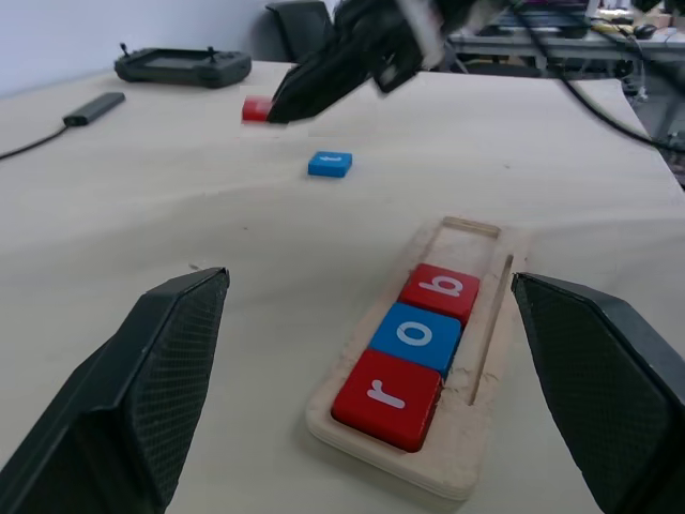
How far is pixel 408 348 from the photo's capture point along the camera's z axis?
17.3 centimetres

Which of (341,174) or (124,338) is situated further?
(341,174)

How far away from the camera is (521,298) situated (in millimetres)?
101

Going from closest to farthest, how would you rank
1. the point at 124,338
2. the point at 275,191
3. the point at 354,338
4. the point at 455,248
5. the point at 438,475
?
1. the point at 124,338
2. the point at 438,475
3. the point at 354,338
4. the point at 455,248
5. the point at 275,191

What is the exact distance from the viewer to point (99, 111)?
1.591 feet

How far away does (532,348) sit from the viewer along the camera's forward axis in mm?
96

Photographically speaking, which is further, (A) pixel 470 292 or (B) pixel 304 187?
(B) pixel 304 187

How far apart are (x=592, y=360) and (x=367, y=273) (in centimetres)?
17.7

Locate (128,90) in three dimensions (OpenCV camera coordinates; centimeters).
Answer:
(-31.4, -25.1, 61.7)

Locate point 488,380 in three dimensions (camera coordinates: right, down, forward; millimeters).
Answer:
(57, 47, 166)

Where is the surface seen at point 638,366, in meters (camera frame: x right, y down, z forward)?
(0.045, 0.016, 0.063)

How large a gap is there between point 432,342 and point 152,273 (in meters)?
0.164

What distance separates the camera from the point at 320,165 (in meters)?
0.338

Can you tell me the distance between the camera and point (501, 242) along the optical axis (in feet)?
0.859

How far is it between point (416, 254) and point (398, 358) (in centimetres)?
9.3

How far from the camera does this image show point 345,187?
1.117 feet

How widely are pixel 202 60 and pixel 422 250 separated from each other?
0.510 metres

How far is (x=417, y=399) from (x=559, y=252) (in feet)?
0.519

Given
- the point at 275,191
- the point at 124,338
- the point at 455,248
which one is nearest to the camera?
the point at 124,338

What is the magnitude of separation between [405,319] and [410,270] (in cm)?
4.8

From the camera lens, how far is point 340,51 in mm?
232

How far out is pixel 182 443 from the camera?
75 mm

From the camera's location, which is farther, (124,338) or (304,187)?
(304,187)
